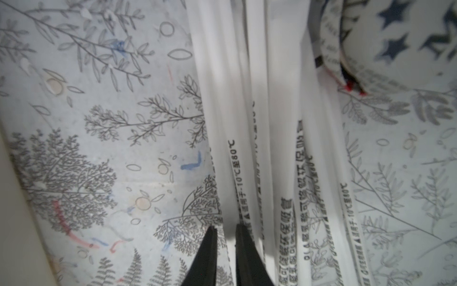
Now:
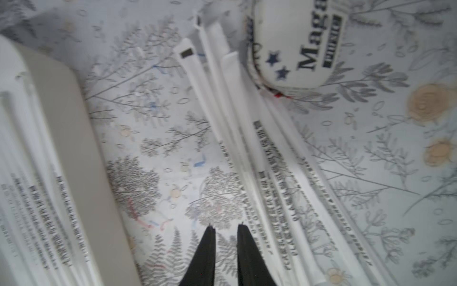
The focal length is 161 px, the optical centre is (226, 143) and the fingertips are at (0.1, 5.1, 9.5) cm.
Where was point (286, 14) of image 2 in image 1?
out of view
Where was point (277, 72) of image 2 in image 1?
[387, 42]
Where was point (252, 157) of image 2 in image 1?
[278, 173]
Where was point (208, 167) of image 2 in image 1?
[204, 173]
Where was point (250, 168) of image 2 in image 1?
[270, 188]
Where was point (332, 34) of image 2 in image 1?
out of view
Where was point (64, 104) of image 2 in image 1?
out of view
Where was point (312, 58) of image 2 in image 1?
[448, 36]
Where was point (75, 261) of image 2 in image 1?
out of view
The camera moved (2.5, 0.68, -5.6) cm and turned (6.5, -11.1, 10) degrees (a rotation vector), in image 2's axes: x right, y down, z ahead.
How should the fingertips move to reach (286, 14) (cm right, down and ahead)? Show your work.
Same point in image 1: out of view, so can't triangulate
Depth ~ 9.2 cm
Right of the camera ~ 3.5 cm
Down from the camera ~ -6.9 cm
From the fingertips = (right, down, depth) - fingertips = (3.5, -6.9, 9.2) - (0.1, 5.1, 9.5) = (3.4, -12.0, -0.3) cm
If I closed now, would that point be between the fingertips? no
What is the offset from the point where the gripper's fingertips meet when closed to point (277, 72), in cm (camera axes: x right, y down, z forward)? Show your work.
Same point in image 1: (387, 42)
Lens distortion: small
Corrected for the turn = (387, 42) rotated by (-6.5, 11.1, -10) degrees = (422, 14)
Parallax in x = 422 - 277 = 145 px
Pixels from centre = 422 - 226 = 196 px
Depth = (focal length * move right - pixels from centre * move ahead) / parallax = (161 * 2.5 - 196 * (-5.6)) / 145 = (402.5 - (-1097.6)) / 145 = 1500.1 / 145 = 10.3 cm
Right of the camera ~ 3.3 cm
Down from the camera ~ -4.2 cm
From the fingertips = (right, down, depth) - fingertips = (3.3, -4.2, 10.3) - (0.1, 5.1, 9.5) = (3.2, -9.3, 0.8) cm
If I closed now, would that point be between the fingertips? no
